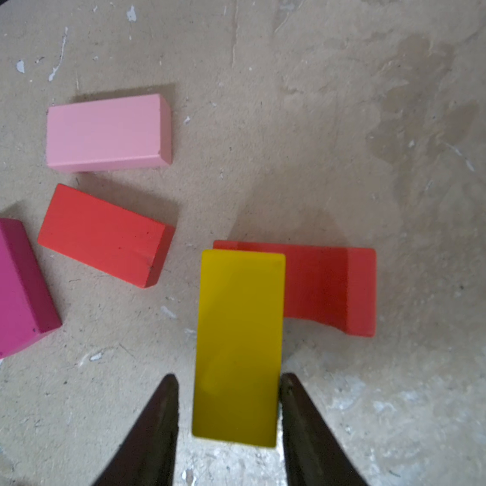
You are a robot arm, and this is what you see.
**For this image, determine the depth of the yellow bar @ (241, 277). I need it in centimeters. Format: JSON**
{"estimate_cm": 9.6}

**Width of the yellow bar @ (241, 277) please. I need it in centimeters. Format: JSON**
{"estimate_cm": 2.7}

